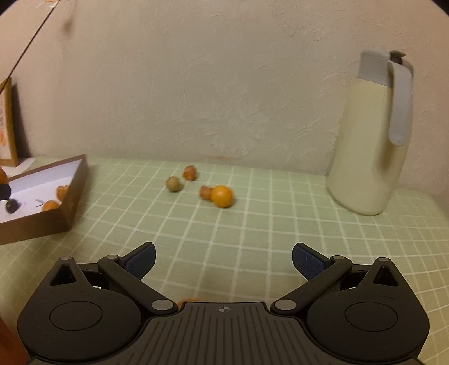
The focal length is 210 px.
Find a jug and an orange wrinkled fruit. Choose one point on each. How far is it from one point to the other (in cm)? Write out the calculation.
Jug: at (375, 132), depth ≈ 23.4 cm
Orange wrinkled fruit: at (222, 195), depth ≈ 31.1 cm
Gap across the image ≈ 23.7 cm
Depth gap = 31.1 - 23.4 = 7.7 cm
Total distance = sqrt(gap across the image^2 + depth gap^2) = sqrt(23.7^2 + 7.7^2) = 24.9 cm
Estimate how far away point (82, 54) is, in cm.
34.8
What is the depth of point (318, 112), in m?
0.36
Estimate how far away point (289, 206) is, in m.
0.33
